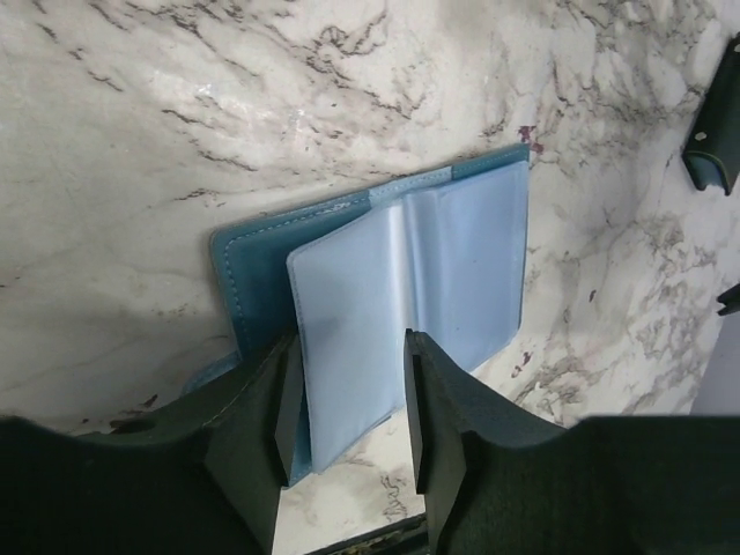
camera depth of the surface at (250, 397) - 9 centimeters.
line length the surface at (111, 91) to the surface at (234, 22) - 4 centimeters.
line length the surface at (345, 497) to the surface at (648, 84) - 30 centimeters.
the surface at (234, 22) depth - 12 centimeters.
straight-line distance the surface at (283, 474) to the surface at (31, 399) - 7 centimeters.
